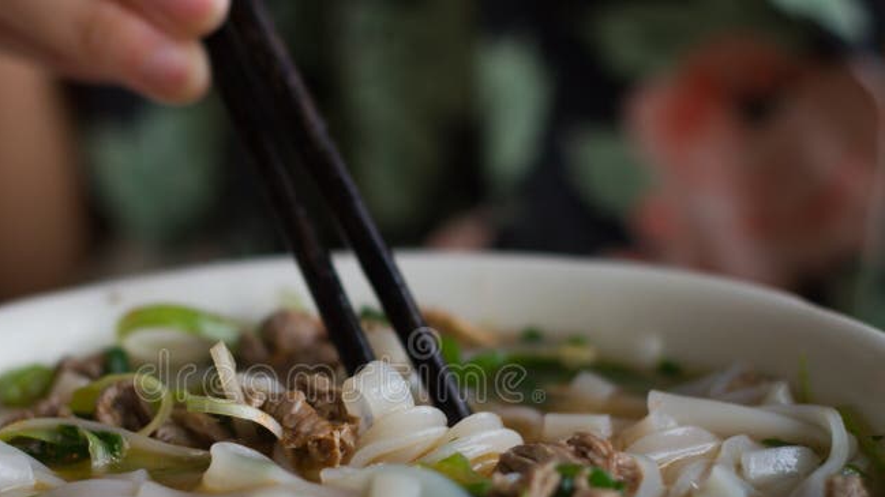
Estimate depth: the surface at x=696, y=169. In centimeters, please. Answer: 55.2cm
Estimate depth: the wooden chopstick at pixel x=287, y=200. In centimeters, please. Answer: 35.0cm
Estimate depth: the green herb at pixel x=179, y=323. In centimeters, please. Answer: 37.8cm
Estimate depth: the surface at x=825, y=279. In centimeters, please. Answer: 54.6cm
